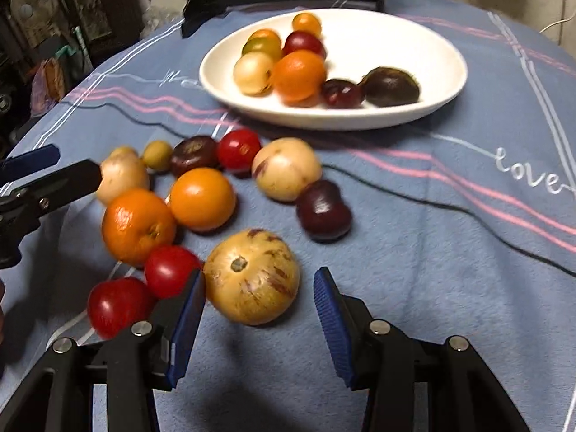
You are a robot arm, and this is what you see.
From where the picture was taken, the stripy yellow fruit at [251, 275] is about 11.3 centimeters away.
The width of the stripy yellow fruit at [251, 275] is 4.3 centimeters.
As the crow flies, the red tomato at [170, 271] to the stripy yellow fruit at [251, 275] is 4.4 centimeters.
